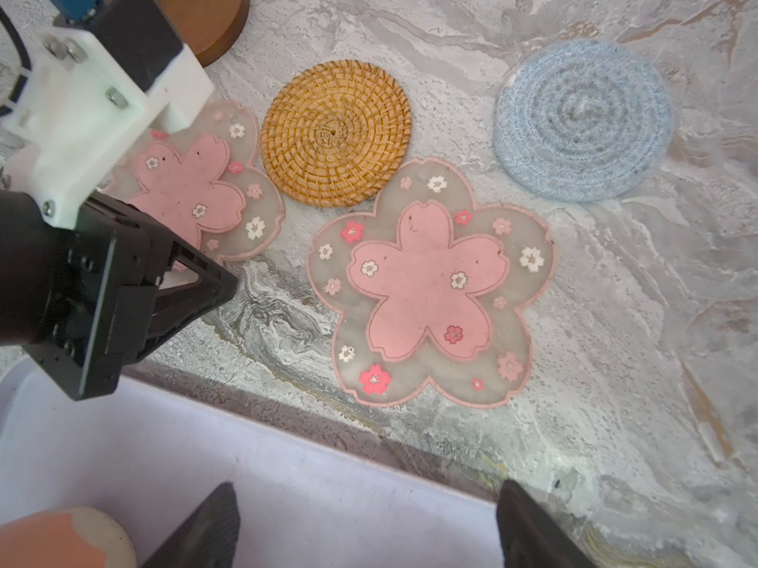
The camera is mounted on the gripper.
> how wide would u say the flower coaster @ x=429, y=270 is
5.8in.
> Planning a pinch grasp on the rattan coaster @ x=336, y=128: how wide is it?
4.2in.
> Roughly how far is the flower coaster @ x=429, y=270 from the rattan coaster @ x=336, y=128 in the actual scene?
4.5in.
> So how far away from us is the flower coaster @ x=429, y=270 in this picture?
8.8in.
